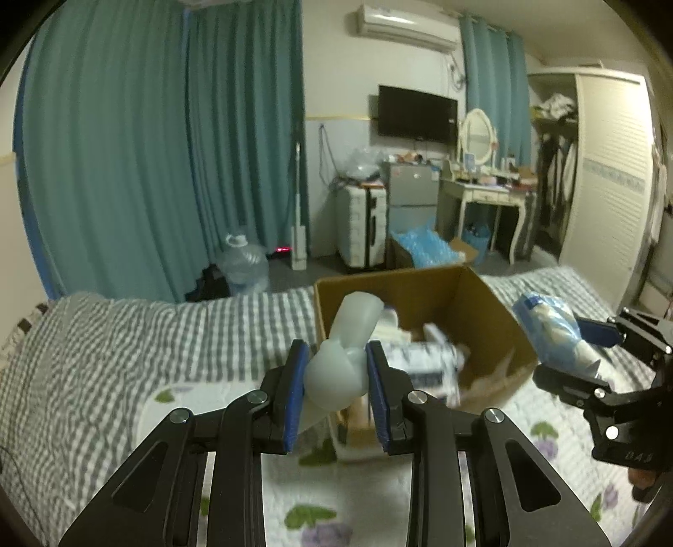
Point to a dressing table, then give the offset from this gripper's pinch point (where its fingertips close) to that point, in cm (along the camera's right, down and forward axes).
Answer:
[484, 194], offset (116.5, -72.9, 156.5)

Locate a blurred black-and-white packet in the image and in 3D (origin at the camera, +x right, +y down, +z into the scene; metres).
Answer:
(425, 366), at (0.086, 0.079, 0.227)

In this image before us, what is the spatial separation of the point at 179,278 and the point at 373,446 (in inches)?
66.16

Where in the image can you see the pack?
(551, 328)

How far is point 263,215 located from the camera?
6.609ft

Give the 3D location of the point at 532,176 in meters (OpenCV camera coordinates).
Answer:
(1.809, -0.974, 1.716)

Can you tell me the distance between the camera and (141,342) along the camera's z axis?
14.14 inches

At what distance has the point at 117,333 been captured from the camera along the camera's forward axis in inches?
14.49

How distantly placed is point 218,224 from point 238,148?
646 mm

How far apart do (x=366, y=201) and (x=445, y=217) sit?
836mm

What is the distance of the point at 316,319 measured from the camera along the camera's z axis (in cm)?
27.3

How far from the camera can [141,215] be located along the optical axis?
1056mm

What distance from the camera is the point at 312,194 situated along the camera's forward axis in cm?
197.4

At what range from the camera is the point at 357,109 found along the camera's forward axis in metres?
1.680

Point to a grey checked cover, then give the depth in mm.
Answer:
(168, 328), 389 mm

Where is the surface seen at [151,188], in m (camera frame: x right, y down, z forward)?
(-1.033, -0.535, 1.130)

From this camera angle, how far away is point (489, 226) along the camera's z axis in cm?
218.8

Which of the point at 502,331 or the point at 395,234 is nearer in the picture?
the point at 502,331

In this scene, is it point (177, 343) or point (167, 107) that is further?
point (167, 107)

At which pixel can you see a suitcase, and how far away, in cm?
(362, 227), 172.7 cm

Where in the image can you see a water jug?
[244,261]

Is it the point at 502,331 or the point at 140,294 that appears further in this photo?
the point at 140,294

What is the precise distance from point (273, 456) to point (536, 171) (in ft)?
10.450
